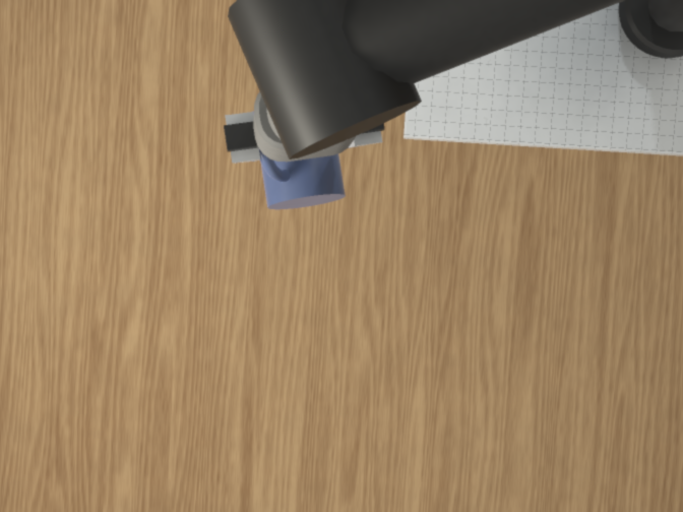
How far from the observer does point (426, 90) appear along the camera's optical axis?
1.028m

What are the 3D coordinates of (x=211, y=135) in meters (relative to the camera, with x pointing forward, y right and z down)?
(1.948, -0.264, -0.246)

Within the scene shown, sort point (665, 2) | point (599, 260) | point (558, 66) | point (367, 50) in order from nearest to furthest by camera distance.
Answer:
point (367, 50)
point (665, 2)
point (558, 66)
point (599, 260)

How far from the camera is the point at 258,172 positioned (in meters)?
1.947

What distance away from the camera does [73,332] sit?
1.987 m

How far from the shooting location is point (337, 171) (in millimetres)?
797

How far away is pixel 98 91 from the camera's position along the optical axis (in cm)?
195.4

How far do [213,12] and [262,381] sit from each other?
0.759m

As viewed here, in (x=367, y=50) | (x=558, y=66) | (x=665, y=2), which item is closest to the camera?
(x=367, y=50)

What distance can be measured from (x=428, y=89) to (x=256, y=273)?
99.3cm

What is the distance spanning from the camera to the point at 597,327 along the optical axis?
1.932 metres

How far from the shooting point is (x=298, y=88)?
0.496 m

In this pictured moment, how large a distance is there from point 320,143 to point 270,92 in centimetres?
3.8

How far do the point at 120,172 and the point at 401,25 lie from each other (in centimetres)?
155.9

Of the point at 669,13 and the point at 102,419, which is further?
the point at 102,419

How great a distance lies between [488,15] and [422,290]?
148.9cm

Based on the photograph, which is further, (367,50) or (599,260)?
(599,260)

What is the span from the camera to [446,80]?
3.366ft

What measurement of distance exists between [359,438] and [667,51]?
118.5cm

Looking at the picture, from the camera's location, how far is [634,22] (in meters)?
0.978

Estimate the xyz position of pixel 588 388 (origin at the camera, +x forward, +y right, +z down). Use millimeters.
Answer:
(1940, 498, 267)

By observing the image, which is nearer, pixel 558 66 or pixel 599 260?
pixel 558 66

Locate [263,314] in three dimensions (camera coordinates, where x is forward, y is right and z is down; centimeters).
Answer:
(196.4, -16.0, 12.0)
